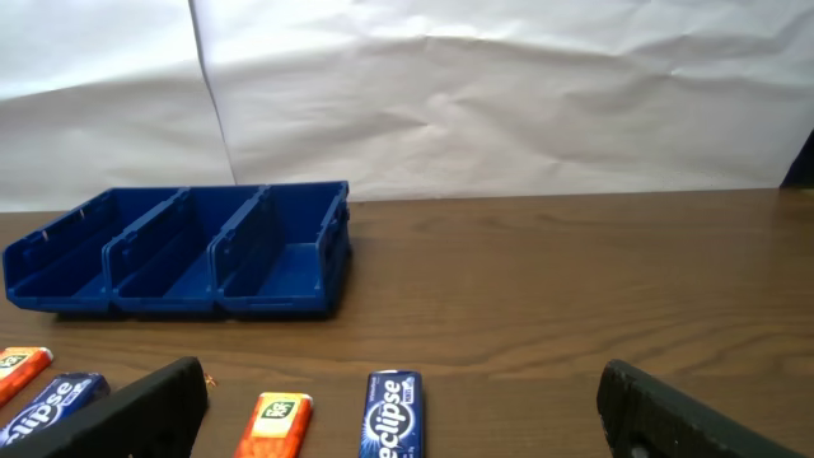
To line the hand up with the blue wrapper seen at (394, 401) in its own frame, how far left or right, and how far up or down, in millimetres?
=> It's 9 mm to the left and 154 mm down in the gripper's frame.
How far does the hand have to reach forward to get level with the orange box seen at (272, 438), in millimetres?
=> That'd be 96 mm.
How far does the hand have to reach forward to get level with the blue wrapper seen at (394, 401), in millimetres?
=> That'd be 116 mm.
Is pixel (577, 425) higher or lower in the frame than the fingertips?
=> In the frame, pixel (577, 425) appears lower than the fingertips.
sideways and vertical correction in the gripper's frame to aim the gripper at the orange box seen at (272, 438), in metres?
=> The sideways and vertical offset from the gripper's axis to the orange box seen at (272, 438) is 0.086 m to the left and 0.167 m down.
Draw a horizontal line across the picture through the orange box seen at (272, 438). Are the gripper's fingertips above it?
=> Yes.
